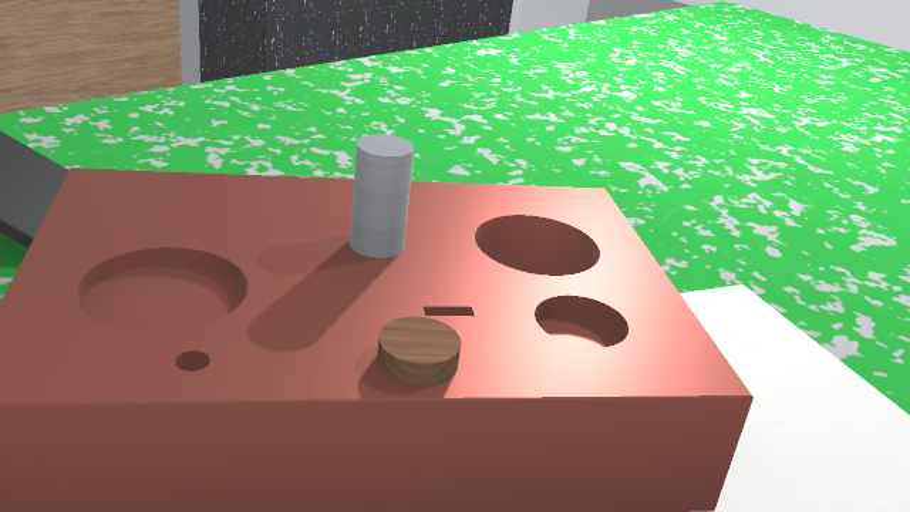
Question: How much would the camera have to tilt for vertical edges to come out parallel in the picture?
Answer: 29 deg

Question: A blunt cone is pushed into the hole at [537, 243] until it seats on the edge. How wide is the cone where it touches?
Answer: 4.5 centimetres

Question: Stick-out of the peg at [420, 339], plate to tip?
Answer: 0.8 centimetres

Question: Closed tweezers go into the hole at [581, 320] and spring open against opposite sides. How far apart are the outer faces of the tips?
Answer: 3.0 centimetres

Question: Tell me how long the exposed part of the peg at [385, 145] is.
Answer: 3.7 centimetres

